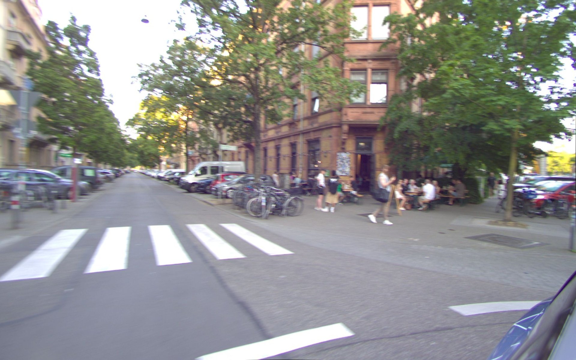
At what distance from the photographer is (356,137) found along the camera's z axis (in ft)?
61.0

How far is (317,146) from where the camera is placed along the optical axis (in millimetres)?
23616

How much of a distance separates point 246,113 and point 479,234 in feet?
44.0

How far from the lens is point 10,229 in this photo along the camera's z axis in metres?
7.13

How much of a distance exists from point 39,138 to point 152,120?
34.4 ft

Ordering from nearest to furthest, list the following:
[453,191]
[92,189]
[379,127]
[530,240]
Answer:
[530,240] < [453,191] < [379,127] < [92,189]

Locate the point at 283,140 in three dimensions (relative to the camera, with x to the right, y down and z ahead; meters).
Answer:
(-0.03, -2.87, 24.66)

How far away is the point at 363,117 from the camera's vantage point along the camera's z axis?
17250 millimetres

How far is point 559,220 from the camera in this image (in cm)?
1055

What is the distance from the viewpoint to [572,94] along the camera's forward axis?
30.3 ft

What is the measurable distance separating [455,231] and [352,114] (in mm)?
10483

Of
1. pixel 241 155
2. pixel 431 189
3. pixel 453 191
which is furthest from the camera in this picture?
pixel 241 155

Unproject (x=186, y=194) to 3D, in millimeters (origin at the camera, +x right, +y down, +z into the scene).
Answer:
(-6828, 1195, 20743)

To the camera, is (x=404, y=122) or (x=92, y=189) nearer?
(x=404, y=122)

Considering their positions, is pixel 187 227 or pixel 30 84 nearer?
pixel 187 227

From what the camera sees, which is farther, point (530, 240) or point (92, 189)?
point (92, 189)

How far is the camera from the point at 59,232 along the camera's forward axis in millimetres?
6948

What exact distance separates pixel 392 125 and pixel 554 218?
802 centimetres

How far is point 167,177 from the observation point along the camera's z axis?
130 feet

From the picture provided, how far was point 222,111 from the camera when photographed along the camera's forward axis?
52.9ft

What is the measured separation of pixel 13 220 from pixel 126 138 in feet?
223

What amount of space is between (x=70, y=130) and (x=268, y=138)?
15433 mm

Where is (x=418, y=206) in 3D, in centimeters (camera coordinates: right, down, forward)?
(606, 130, 1347)
